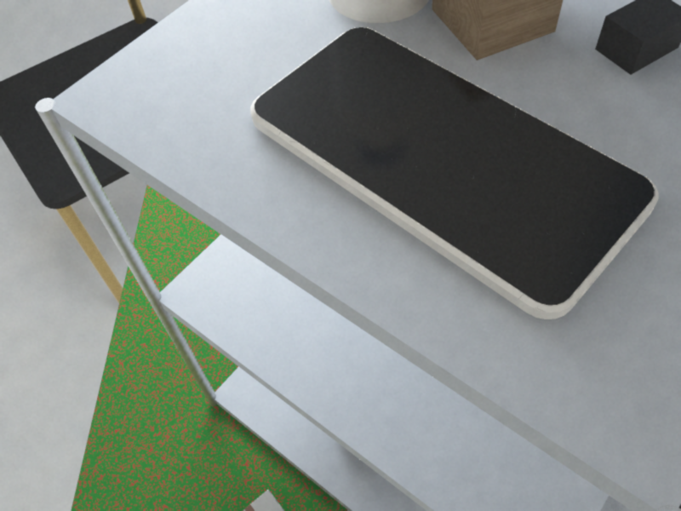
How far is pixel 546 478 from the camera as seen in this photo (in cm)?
37.8

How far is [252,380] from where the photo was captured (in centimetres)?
61.3

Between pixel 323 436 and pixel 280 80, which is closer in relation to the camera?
pixel 280 80

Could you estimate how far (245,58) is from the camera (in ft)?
1.057

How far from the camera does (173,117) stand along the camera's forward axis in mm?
302

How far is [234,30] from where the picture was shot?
13.16 inches

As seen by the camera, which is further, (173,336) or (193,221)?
(193,221)

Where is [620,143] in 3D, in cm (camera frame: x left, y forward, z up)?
(-11.6, 27.9, 4.6)

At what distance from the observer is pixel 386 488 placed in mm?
553

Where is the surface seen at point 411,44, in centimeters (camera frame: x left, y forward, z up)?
(-3.4, 32.1, 10.0)

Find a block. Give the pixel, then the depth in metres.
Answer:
[640, 33], 0.289 metres

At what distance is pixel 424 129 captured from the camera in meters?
0.279

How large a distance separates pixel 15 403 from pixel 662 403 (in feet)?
5.386

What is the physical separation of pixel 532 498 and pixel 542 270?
0.190 metres

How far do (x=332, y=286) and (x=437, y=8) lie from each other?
16.2 centimetres

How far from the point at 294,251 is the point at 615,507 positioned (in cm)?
42.7

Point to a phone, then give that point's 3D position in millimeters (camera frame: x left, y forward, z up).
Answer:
[459,169], at (-47, 266, 34)

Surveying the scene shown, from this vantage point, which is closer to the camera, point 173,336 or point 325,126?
point 325,126

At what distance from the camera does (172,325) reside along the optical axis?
0.486 m
